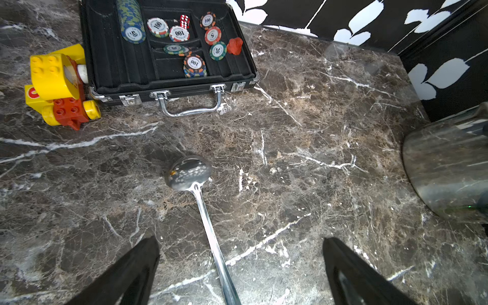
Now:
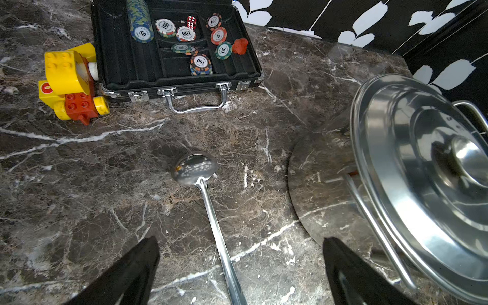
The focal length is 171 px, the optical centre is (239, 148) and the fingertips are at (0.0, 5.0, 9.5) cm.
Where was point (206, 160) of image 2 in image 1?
[200, 165]
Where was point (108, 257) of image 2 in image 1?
[102, 265]
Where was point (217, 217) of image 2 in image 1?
[212, 222]
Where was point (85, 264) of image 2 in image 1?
[78, 273]
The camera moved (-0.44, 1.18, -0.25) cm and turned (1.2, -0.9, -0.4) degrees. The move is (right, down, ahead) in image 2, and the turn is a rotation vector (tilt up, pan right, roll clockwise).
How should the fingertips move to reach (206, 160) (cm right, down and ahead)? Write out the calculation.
Same point in image 1: (200, 165)
Lens distortion: small
Corrected for the turn = (200, 165) rotated by (-1.2, 0.9, 0.4) degrees = (203, 168)
Shift in y = 168 − 160 = 8 px, too small to triangulate
Depth ≈ 26.7 cm
Right of the camera = (x − centre x) × depth / focal length = (206 − 239) × 26.7 / 171 = -5.2 cm
Down from the camera = (y − centre y) × depth / focal length = (160 − 148) × 26.7 / 171 = 1.9 cm
Offset = (right, down, depth) − fingertips = (-5.2, 1.9, 26.7) − (0.0, 5.0, 9.5) = (-5.2, -3.1, 17.2) cm
Would the fingertips close on that exact spot? no
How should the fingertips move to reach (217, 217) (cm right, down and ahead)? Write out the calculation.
Same point in image 1: (212, 222)
Lens distortion: small
Corrected for the turn = (212, 222) rotated by (-1.2, 0.9, 0.4) degrees = (214, 226)
Shift in y = 226 − 217 = 9 px, too small to triangulate
Depth ≈ 28.1 cm
Right of the camera ≈ -3.6 cm
Down from the camera ≈ 10.7 cm
Offset = (right, down, depth) − fingertips = (-3.6, 10.7, 28.1) − (0.0, 5.0, 9.5) = (-3.6, 5.7, 18.6) cm
Would the fingertips close on that exact spot? no
